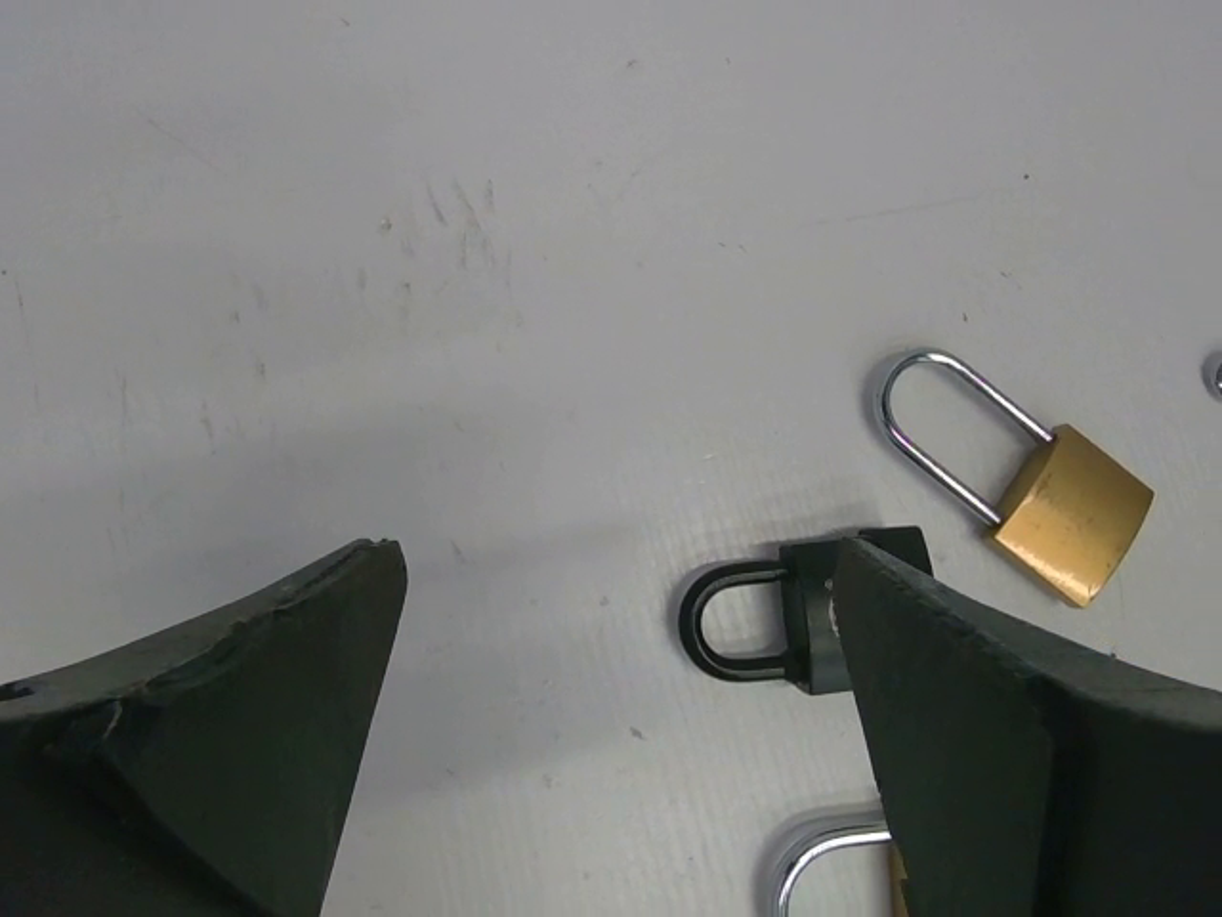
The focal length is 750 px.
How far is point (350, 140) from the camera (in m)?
0.277
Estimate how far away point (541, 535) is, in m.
0.269
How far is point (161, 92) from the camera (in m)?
0.270
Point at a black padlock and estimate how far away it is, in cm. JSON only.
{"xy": [804, 568], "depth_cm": 25.8}
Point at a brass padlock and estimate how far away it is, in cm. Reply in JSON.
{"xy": [1072, 511], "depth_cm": 28.2}
